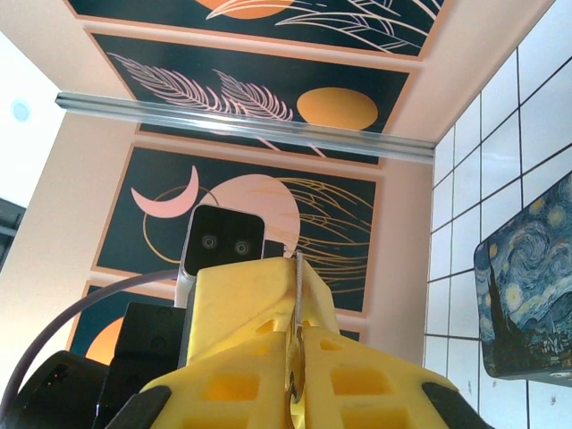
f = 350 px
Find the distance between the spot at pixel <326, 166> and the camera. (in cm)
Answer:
85.9 cm.
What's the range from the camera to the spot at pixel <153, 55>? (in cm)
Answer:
71.4 cm.
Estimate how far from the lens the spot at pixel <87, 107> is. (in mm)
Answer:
919 mm.
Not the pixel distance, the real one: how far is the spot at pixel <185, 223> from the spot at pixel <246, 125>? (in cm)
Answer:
28.4 cm.
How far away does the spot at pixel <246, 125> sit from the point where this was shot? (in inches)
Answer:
34.6 in.
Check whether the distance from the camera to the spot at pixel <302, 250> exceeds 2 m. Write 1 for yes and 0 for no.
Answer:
0
